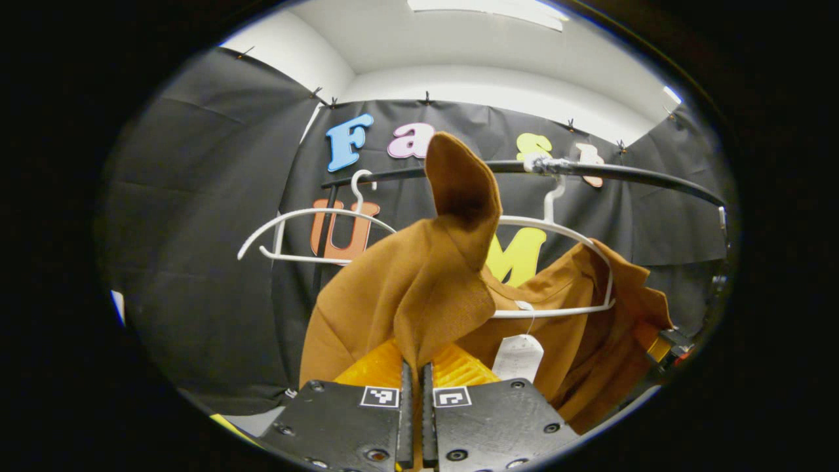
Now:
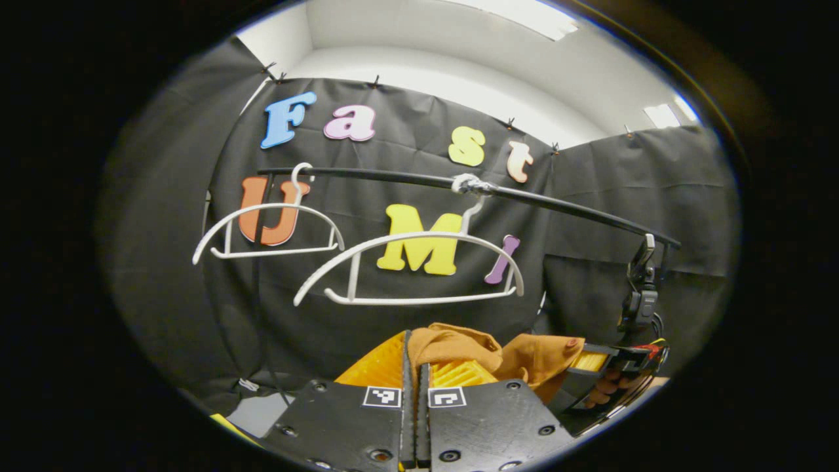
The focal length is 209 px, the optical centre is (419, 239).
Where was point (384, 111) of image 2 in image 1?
[443, 126]
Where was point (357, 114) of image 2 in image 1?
[417, 132]
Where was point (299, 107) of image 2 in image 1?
[358, 130]
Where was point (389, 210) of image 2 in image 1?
hidden
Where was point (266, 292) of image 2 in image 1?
hidden
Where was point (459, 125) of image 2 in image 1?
[522, 132]
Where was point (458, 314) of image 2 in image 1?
hidden
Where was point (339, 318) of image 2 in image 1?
hidden
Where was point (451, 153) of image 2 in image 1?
[521, 161]
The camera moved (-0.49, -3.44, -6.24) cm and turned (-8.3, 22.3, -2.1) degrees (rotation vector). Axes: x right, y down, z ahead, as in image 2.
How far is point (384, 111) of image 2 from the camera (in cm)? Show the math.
Same point in image 1: (443, 126)
Lens distortion: too large to triangulate
Estimated depth ≈ 80.2 cm
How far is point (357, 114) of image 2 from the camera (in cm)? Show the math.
Same point in image 1: (417, 132)
Lens distortion: too large to triangulate
Estimated depth ≈ 77.4 cm
